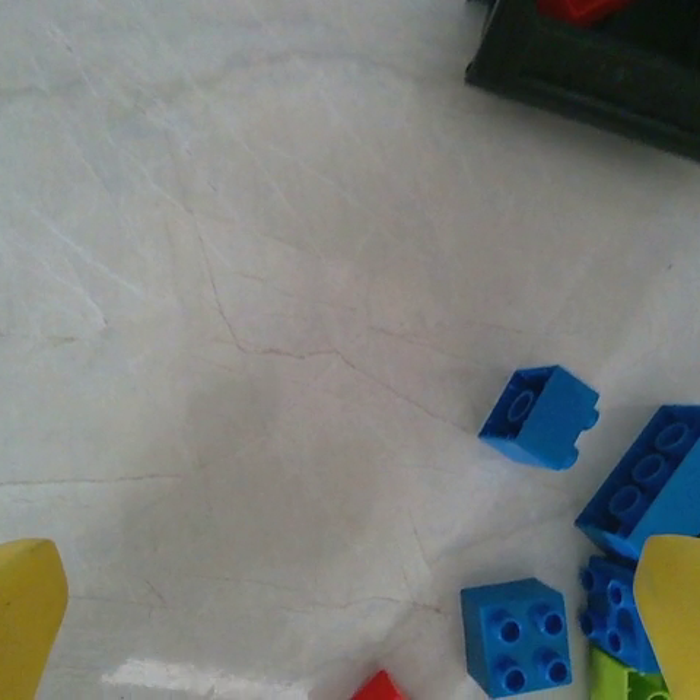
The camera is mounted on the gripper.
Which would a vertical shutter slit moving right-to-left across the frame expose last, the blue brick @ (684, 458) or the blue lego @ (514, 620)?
The blue lego
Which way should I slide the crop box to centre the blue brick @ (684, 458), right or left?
Right
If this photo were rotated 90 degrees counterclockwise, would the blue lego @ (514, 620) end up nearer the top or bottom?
Top
